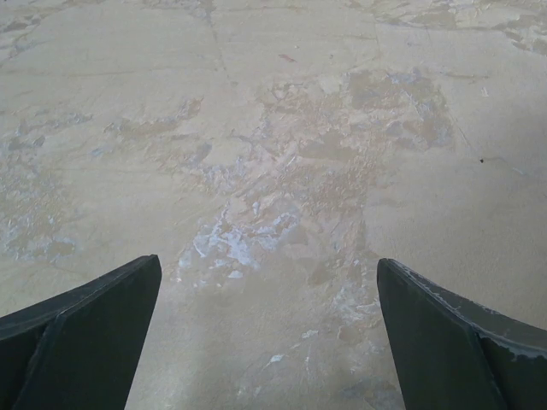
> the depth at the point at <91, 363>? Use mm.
98 millimeters
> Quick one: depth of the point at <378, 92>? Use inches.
11.1 inches
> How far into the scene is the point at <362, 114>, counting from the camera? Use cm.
27.2 centimeters
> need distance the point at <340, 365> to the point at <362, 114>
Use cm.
17.5 centimeters
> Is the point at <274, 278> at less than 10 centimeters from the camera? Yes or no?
No
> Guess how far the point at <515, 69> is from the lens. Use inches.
11.4 inches
